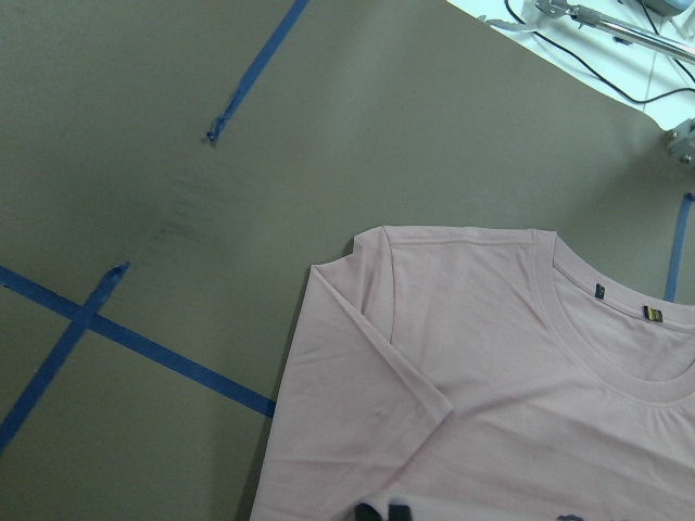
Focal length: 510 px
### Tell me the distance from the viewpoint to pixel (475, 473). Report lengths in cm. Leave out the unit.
33.9

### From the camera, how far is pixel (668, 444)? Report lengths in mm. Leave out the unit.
389

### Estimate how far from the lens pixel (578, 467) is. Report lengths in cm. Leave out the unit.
36.3

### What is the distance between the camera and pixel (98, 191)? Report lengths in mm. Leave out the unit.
335

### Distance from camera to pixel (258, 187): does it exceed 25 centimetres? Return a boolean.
True

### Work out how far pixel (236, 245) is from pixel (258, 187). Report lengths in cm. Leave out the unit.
4.9

